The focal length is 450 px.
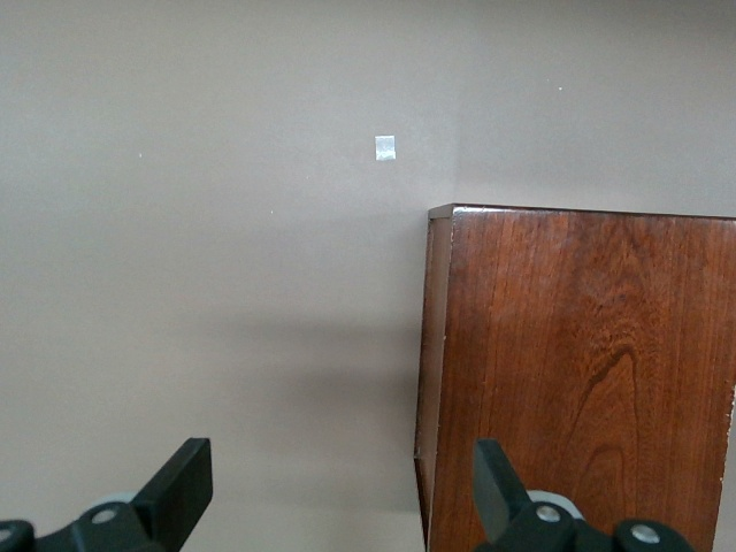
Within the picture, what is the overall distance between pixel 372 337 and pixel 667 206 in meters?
0.42

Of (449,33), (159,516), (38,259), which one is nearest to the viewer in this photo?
(159,516)

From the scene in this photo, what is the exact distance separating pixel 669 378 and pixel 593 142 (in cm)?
31.5

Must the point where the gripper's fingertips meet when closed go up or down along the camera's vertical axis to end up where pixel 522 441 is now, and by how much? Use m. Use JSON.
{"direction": "down", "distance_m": 0.078}

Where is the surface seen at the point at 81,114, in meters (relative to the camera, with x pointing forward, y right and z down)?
(0.561, -0.369, -0.212)

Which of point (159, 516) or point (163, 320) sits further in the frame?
point (163, 320)

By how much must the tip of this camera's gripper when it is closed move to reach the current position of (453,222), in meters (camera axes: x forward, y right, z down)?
(0.202, 0.078, -0.110)

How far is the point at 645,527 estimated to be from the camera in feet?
0.31

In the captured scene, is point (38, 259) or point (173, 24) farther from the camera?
point (38, 259)

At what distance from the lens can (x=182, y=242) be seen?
58.1cm

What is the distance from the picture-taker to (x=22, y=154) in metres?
0.57

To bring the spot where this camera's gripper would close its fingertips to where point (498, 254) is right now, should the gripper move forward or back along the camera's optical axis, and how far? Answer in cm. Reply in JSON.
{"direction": "forward", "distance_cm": 20.5}

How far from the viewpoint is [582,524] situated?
0.349 feet

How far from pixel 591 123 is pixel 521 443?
0.41m

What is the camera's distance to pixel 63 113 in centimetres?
56.1

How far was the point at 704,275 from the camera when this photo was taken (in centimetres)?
36.9

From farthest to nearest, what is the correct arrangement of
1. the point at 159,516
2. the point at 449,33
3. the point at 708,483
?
the point at 449,33
the point at 708,483
the point at 159,516

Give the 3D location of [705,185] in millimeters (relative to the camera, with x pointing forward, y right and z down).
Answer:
(563, 426, -121)

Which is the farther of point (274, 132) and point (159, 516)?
point (274, 132)

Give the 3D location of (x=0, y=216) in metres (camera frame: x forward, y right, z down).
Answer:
(0.580, -0.486, -0.084)

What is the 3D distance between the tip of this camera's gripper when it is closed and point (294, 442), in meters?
0.49

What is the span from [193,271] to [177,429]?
222 mm

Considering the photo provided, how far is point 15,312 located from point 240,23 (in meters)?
0.48

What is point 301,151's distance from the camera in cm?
56.4

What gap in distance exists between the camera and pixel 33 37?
0.55 metres

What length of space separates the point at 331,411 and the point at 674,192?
1.739 feet

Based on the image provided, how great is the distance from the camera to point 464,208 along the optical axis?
365mm
